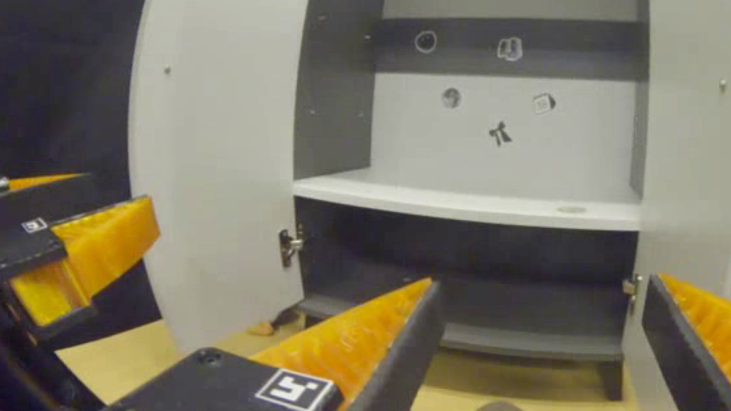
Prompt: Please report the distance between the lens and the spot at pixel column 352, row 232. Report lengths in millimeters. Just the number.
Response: 765

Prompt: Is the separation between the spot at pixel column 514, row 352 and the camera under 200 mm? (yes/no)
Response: no

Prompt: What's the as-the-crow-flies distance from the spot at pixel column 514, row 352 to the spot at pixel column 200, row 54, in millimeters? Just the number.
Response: 509

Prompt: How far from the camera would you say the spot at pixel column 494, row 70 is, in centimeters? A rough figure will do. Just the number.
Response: 67

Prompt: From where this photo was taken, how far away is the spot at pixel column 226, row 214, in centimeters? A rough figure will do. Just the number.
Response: 49

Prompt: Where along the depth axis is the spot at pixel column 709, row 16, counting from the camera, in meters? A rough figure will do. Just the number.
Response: 0.17

